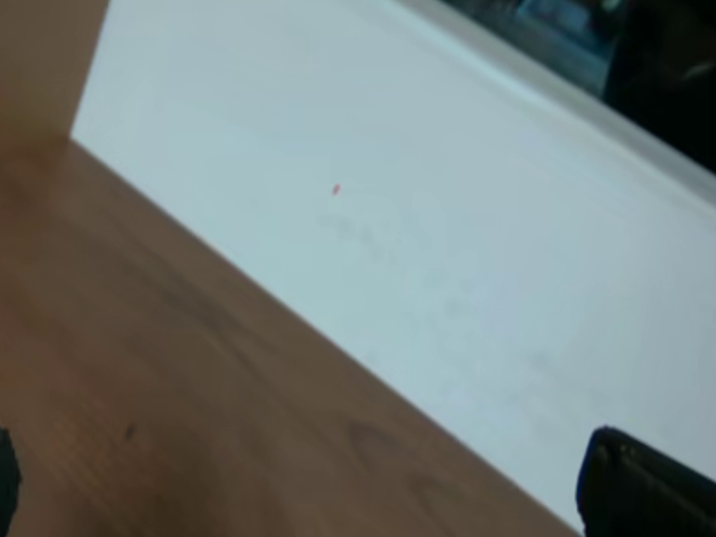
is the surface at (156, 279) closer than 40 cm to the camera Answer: No
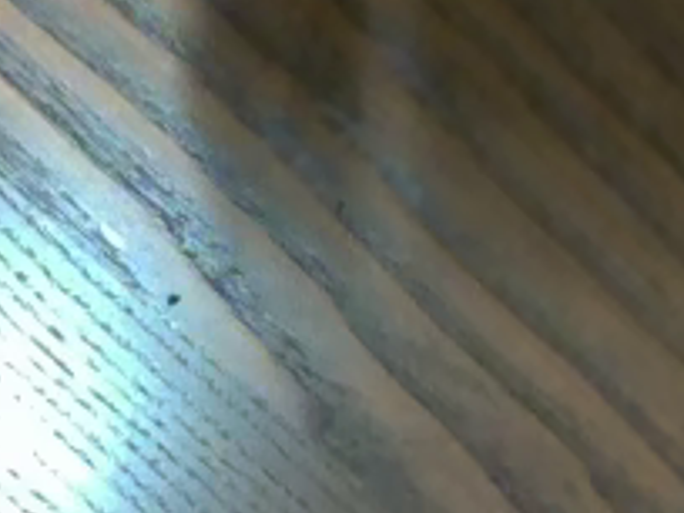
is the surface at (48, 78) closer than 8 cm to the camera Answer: No
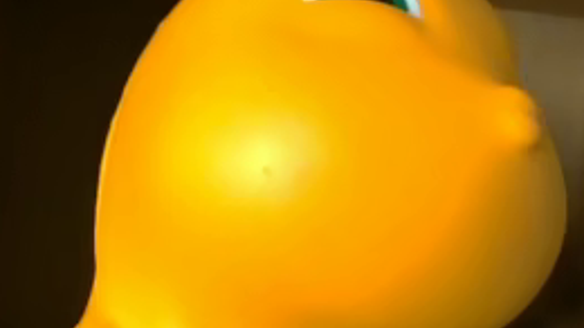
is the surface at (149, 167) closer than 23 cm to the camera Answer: Yes
